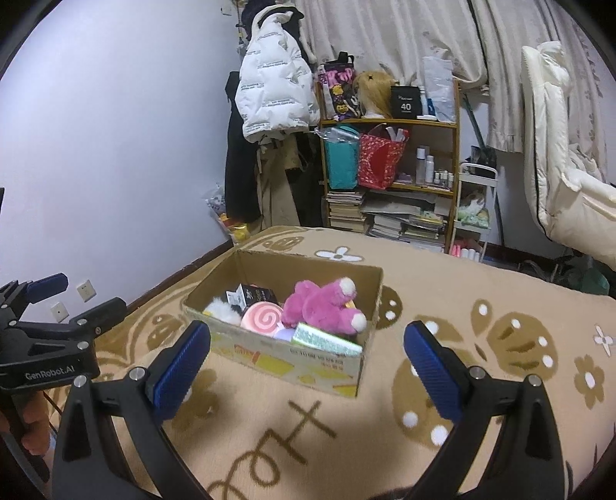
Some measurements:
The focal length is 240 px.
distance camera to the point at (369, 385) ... 276 mm
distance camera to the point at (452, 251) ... 1080 mm
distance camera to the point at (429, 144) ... 1051 mm
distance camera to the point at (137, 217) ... 978 mm
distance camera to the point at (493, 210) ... 1038 mm
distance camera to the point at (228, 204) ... 1222 mm
